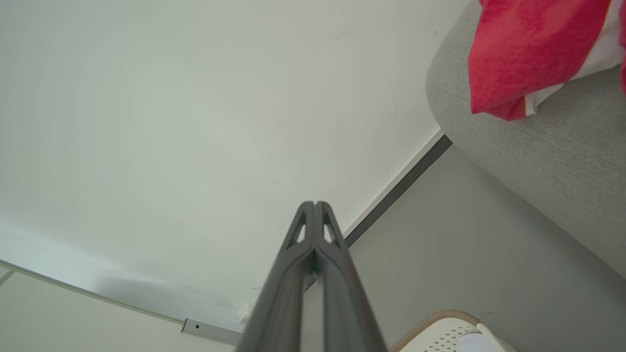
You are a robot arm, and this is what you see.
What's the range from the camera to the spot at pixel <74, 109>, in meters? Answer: 0.631
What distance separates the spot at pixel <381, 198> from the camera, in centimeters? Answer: 80.4
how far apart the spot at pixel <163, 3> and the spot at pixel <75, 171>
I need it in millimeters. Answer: 518
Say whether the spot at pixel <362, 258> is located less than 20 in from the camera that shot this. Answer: No
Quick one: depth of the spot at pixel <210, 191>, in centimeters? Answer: 76.4
